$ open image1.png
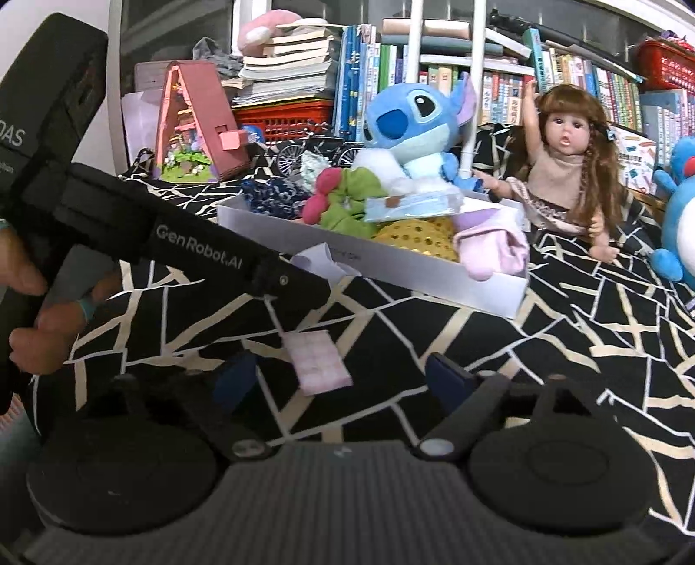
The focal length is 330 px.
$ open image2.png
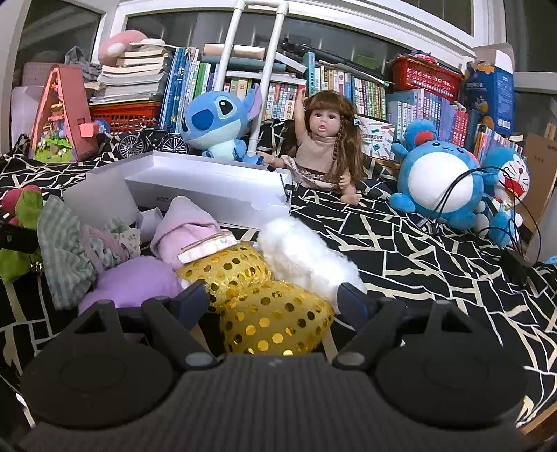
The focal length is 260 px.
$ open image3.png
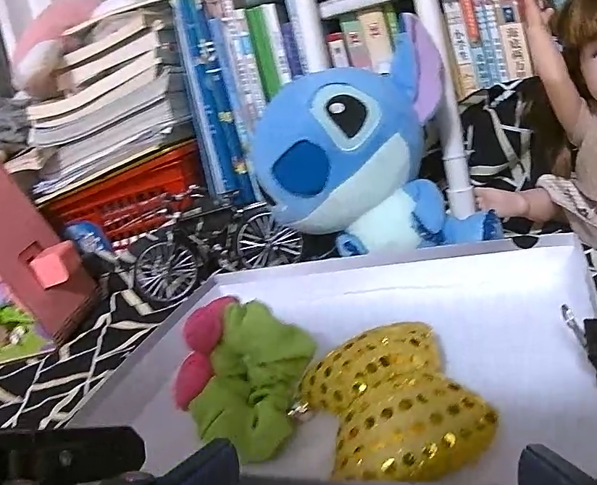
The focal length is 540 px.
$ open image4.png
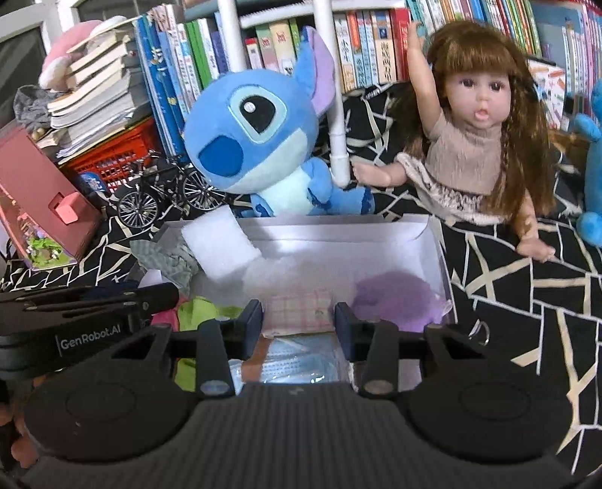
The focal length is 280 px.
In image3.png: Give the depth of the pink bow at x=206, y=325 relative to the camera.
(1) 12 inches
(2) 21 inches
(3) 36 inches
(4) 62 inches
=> 1
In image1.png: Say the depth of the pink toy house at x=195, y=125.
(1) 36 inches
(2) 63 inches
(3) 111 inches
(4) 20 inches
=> 4
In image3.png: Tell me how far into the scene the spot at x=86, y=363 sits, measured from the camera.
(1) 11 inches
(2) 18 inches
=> 2
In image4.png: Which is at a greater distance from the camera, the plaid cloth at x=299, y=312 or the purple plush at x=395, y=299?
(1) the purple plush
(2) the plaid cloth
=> 1
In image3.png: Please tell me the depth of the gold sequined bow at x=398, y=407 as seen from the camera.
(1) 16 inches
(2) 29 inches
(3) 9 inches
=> 3
